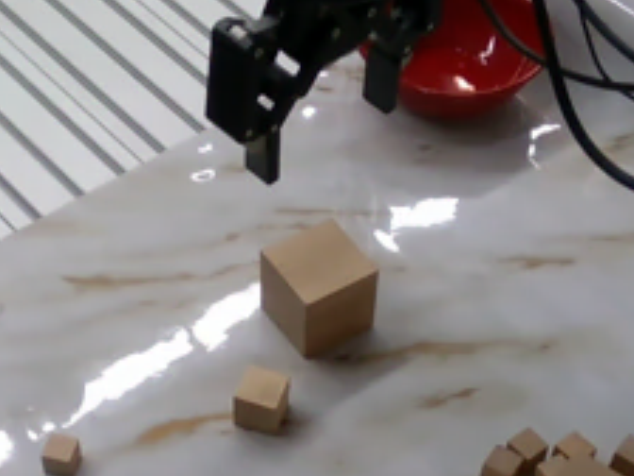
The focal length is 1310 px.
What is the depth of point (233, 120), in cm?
67.5
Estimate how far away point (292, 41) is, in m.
0.665
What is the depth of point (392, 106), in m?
0.762
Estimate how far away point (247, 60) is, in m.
0.649
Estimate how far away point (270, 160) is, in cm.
71.5
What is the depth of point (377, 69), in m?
0.752
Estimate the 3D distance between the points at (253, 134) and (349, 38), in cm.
7.2
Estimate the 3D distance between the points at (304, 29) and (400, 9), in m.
0.100
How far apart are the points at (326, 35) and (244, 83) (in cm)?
5.0
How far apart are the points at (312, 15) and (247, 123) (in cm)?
6.3
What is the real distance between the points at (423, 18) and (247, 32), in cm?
13.0
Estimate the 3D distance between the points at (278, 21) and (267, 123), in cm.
5.5
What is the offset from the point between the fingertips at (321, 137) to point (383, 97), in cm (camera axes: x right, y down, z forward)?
3.6, -2.5, 0.8
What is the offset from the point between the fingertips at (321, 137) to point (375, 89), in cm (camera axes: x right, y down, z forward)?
3.2, -3.0, 1.1
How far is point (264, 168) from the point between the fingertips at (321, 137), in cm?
5.0
